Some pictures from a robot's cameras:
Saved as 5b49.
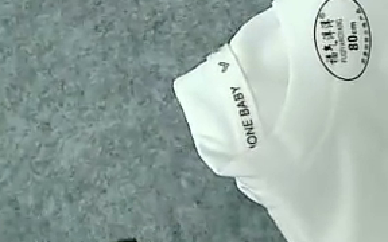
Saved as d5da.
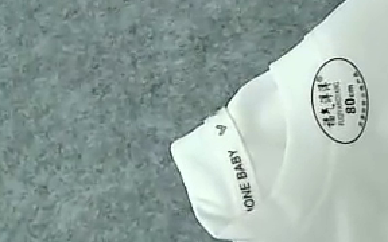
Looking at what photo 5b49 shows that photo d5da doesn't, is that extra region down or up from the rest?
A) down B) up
A
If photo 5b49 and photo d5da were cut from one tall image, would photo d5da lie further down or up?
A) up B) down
A
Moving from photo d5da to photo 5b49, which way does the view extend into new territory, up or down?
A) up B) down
B
